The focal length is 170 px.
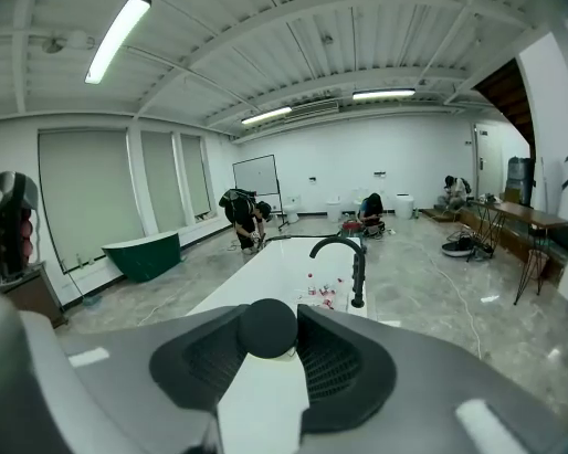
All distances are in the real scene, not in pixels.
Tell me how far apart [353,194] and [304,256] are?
3523 millimetres

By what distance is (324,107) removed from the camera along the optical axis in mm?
3273

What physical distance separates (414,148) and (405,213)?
1739 millimetres

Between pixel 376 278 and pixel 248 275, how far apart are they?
1410 millimetres

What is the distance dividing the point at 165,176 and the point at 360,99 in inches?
193.01

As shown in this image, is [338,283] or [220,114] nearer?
[338,283]

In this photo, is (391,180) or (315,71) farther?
(391,180)

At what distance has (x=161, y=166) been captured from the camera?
2.915 m

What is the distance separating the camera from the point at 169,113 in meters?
2.579

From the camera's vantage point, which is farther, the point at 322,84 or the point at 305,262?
the point at 322,84

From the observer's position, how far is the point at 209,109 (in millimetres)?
3077

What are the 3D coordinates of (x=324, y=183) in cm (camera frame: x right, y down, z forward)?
(113.3, -120.5, 454.2)

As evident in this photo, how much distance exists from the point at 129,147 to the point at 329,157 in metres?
4.587

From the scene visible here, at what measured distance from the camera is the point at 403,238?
8.350 ft

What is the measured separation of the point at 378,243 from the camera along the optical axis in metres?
2.496

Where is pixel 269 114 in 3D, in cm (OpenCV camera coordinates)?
(-31.1, -245.4, 321.1)

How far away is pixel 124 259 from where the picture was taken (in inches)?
73.26

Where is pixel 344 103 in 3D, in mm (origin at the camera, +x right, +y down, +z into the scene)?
(1558, -3138, 3549)

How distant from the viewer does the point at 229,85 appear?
234.0 centimetres

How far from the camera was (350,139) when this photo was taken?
12.927ft

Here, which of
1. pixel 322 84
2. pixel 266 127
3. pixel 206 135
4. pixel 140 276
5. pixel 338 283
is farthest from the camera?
pixel 266 127

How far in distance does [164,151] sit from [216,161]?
60.09 inches

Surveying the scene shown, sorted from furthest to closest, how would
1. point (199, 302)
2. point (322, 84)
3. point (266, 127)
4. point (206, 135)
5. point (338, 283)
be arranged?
point (266, 127) > point (206, 135) > point (322, 84) > point (199, 302) > point (338, 283)
